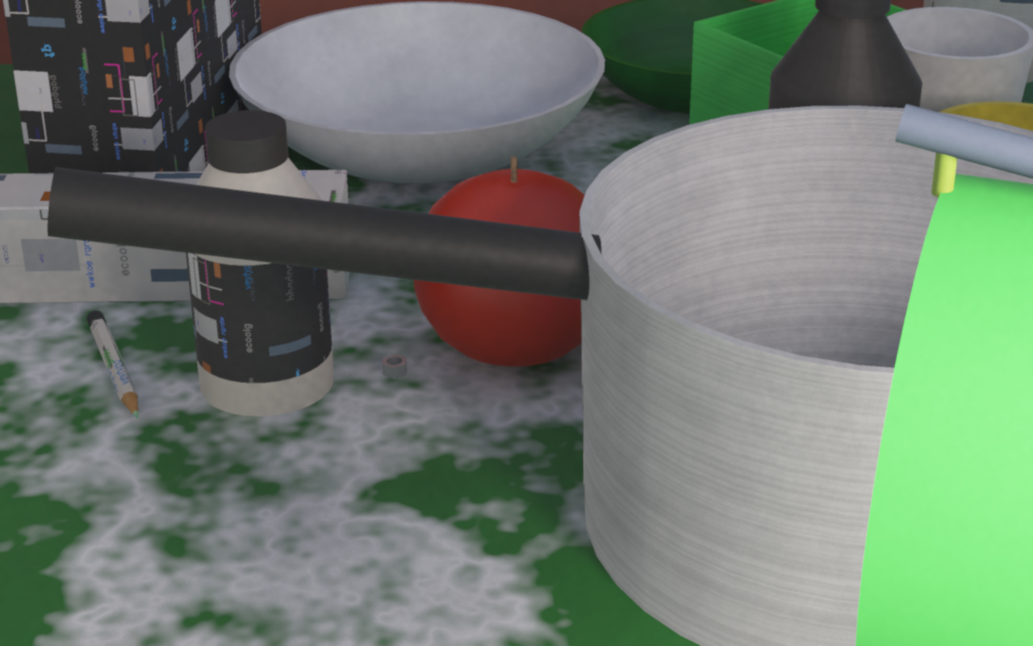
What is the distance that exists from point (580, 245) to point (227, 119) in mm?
172

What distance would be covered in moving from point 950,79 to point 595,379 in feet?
0.878

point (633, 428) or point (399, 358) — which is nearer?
point (633, 428)

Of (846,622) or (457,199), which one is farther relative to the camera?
(457,199)

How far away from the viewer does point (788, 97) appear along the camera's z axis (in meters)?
0.724

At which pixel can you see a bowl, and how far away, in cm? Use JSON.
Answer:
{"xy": [419, 86], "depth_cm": 97.9}

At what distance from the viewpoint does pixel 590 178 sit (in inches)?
35.36

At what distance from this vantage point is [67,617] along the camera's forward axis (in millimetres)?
592

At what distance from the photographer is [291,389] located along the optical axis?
69.9 cm

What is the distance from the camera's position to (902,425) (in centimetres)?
27.7

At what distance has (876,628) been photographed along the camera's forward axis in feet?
0.944

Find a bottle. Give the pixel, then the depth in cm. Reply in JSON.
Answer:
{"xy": [254, 302], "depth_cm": 67.7}

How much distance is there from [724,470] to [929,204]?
7.60 inches

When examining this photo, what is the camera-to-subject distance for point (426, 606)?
596 mm

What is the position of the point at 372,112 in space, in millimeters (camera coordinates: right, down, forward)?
(-77, -113, 963)

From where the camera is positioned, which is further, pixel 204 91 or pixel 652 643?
pixel 204 91

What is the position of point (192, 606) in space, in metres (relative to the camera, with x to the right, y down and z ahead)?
(-0.107, 0.094, 0.596)

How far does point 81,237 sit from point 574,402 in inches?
8.99

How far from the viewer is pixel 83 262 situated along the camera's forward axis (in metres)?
0.775
